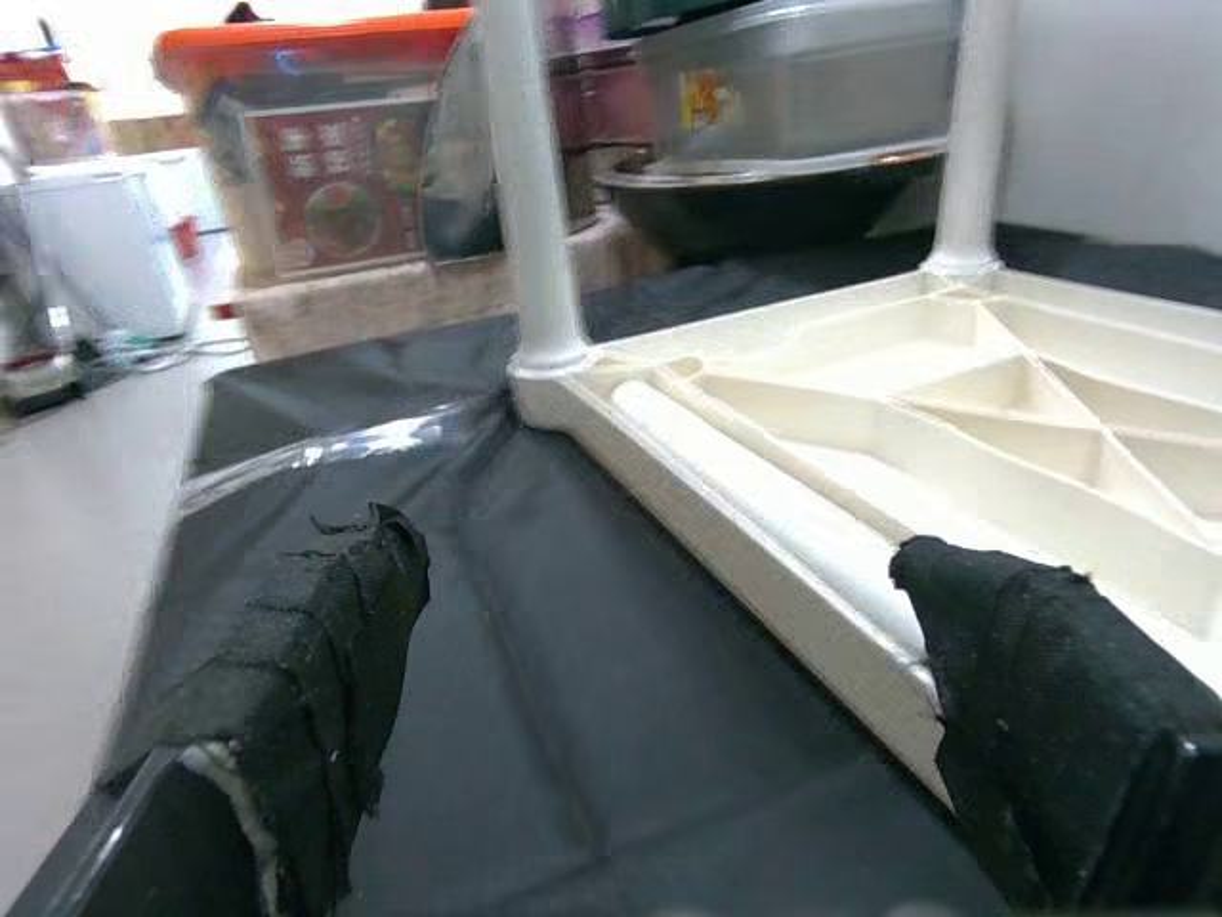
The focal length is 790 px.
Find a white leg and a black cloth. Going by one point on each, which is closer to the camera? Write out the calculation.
White leg: at (554, 344), depth: about 47.6 cm
Black cloth: at (608, 746), depth: about 24.7 cm
Comparison: 24.7 < 47.6
Closer to the camera: black cloth
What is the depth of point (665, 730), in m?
0.250
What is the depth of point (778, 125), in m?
0.709
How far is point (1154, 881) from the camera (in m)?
0.061
